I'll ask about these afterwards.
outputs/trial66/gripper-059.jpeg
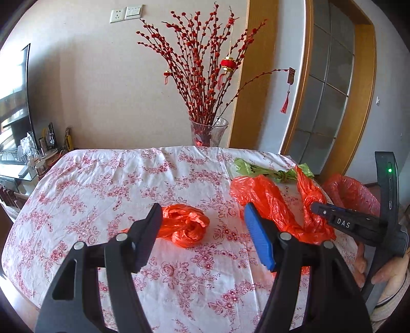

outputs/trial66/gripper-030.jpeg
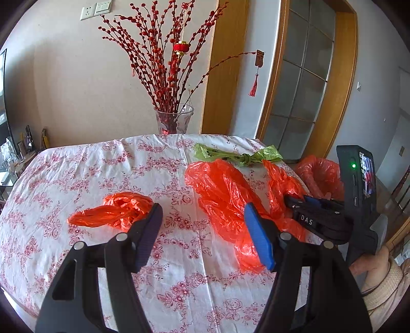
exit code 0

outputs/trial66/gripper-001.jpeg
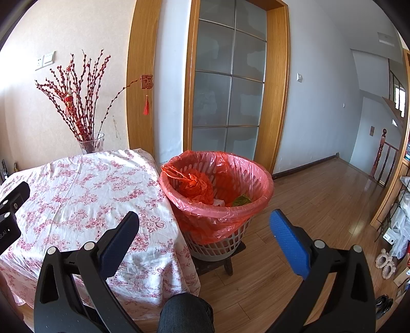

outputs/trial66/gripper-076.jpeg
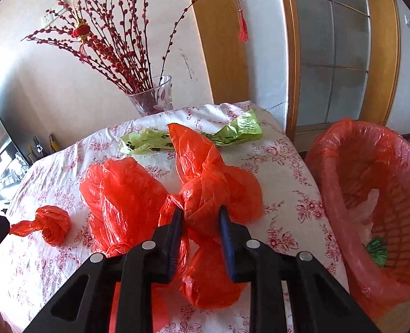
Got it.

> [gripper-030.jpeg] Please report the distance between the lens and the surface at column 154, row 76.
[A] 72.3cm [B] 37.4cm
B
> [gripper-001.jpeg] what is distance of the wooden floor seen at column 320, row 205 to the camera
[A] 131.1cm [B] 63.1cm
A
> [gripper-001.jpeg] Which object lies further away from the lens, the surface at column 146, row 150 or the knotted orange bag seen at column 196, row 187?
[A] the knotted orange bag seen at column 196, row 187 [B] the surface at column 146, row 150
B
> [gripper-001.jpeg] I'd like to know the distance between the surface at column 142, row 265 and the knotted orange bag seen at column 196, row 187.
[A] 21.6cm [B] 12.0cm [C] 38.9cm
A
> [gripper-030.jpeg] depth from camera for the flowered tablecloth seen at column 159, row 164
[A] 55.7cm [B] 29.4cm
B
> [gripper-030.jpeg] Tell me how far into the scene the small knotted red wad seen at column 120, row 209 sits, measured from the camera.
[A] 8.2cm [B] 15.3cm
B
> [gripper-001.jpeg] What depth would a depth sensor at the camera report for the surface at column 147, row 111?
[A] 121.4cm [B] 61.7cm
B
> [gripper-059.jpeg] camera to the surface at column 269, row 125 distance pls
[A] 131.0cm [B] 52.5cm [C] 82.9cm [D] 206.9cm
C
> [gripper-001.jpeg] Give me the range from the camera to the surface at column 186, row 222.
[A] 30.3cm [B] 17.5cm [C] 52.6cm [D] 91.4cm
A
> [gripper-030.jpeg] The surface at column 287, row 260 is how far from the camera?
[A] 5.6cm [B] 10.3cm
A
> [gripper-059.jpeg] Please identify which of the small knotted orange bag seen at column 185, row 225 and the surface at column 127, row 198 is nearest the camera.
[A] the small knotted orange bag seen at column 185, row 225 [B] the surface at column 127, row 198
A
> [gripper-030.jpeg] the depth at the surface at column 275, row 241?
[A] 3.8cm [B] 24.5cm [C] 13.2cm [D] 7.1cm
D
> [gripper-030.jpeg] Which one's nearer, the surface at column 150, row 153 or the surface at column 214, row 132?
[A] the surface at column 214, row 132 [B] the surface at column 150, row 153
B
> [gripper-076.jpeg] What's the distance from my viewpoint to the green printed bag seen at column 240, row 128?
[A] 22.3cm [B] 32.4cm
A
